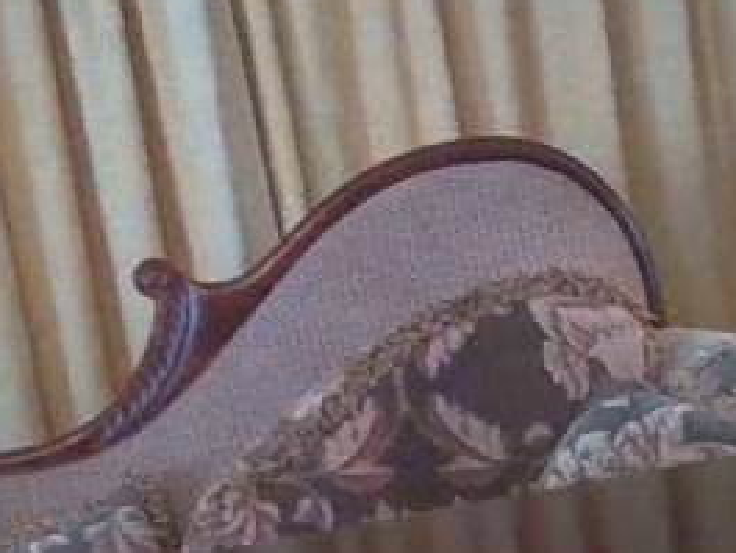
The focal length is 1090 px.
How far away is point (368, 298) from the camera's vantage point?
170.7 cm

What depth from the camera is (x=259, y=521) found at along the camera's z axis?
144.2 centimetres

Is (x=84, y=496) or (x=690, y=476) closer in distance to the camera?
(x=690, y=476)

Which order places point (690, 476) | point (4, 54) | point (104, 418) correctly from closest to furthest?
point (690, 476), point (104, 418), point (4, 54)

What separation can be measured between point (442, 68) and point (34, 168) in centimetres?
86.4

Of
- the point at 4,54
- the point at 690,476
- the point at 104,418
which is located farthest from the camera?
the point at 4,54

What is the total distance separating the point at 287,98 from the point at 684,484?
70.42 inches

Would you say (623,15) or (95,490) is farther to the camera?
(623,15)

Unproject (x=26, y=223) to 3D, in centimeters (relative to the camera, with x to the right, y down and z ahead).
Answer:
(-70.0, -10.7, 221.0)

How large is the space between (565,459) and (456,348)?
0.34m

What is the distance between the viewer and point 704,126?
7.933 feet

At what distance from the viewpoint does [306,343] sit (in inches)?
66.90

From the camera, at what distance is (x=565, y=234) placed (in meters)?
1.75

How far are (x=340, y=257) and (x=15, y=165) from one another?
837mm

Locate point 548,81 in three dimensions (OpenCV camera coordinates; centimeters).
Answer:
(38.0, -40.8, 237.9)

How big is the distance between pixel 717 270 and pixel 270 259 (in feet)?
3.72

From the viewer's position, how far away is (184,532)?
1.56 metres

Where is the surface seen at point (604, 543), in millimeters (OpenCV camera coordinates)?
(116, 132, 532)

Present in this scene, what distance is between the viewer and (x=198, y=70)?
2193 mm

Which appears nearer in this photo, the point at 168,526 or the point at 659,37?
the point at 168,526

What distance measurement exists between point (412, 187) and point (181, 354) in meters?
0.46

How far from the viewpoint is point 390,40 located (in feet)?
7.66

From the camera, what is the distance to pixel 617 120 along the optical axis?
237.2 centimetres
